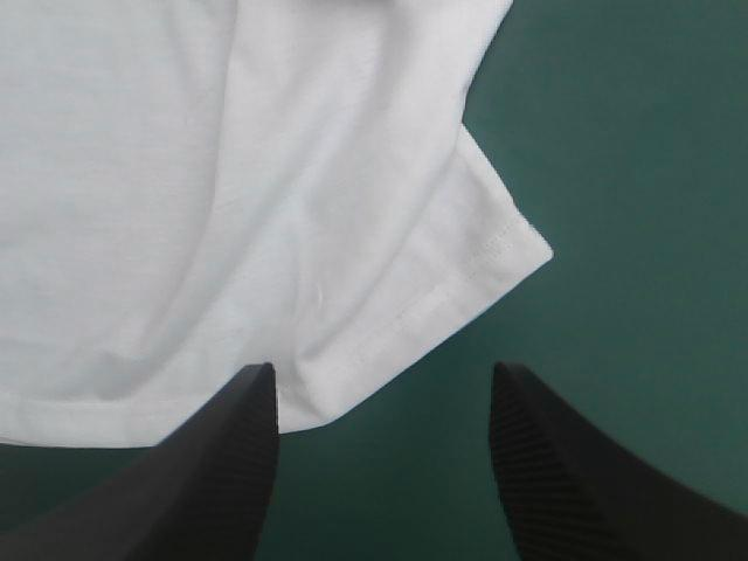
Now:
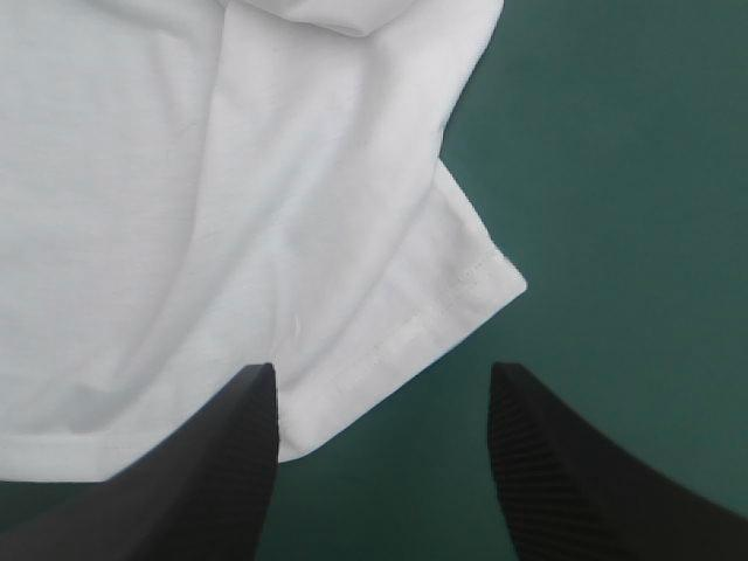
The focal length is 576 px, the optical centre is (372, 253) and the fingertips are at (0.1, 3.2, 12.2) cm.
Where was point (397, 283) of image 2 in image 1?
[420, 252]
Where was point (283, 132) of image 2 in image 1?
[302, 96]
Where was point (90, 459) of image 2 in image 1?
[119, 426]
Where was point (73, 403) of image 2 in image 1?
[100, 371]
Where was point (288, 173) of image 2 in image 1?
[307, 139]
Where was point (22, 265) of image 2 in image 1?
[46, 235]
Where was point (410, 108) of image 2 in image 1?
[431, 70]
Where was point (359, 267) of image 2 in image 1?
[381, 235]
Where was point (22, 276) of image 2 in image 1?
[46, 246]
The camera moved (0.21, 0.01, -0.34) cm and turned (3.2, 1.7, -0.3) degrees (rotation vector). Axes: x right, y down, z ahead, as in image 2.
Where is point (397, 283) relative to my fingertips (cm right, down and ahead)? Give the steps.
Same point in image 1: (420, 252)
Lens distortion: small
With the camera's turn undone = (420, 252) rotated by (-3.2, -1.7, 0.3) degrees = (403, 284)
Parallax in x = 403 - 397 = 6 px, too small to triangulate
Depth by eye ≈ 26.4 cm
Right of the camera = (x - centre x) · depth / focal length = (397 - 372) · 26.4 / 576 = 1.1 cm
Down from the camera = (y - centre y) · depth / focal length = (283 - 253) · 26.4 / 576 = 1.4 cm
From the fingertips = (right, down, depth) - fingertips = (1.1, 1.4, 26.4) - (0.1, 3.2, 12.2) = (1.0, -1.8, 14.2) cm
Would the fingertips close on that exact spot? no
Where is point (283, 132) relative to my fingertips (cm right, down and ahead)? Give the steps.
Same point in image 1: (302, 96)
Lens distortion: small
With the camera's turn undone = (302, 96) rotated by (-3.2, -1.7, 0.3) degrees = (286, 129)
Parallax in x = 286 - 283 = 3 px, too small to triangulate
Depth by eye ≈ 26.8 cm
Right of the camera = (x - centre x) · depth / focal length = (283 - 372) · 26.8 / 576 = -4.1 cm
Down from the camera = (y - centre y) · depth / focal length = (132 - 253) · 26.8 / 576 = -5.6 cm
From the fingertips = (right, down, depth) - fingertips = (-4.1, -5.6, 26.8) - (0.1, 3.2, 12.2) = (-4.2, -8.8, 14.6) cm
Would the fingertips close on that exact spot? no
